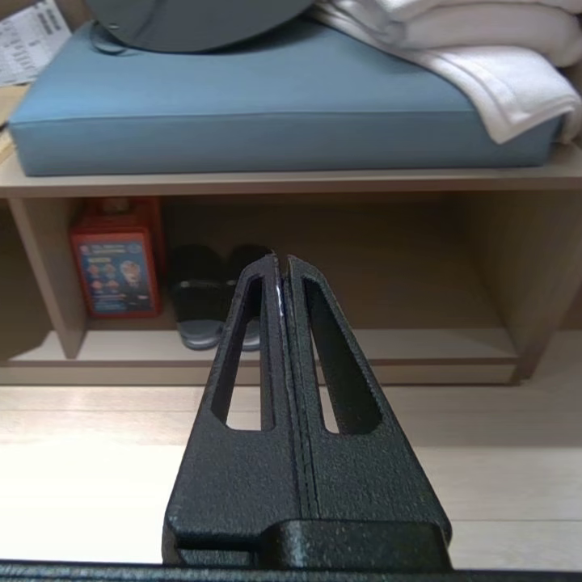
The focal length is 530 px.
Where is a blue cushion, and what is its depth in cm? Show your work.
Location: (295, 102)
Edge pixels: (23, 101), (461, 92)
Size in pixels = √((461 - 23)² + (101 - 92)²) = 438 px
True size ≈ 56.7 cm
Depth = focal length · true size / size in pixels = 530 · 56.7 / 438 = 68.6 cm
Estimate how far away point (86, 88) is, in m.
0.71
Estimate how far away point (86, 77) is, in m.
0.73
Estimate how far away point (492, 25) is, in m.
0.70
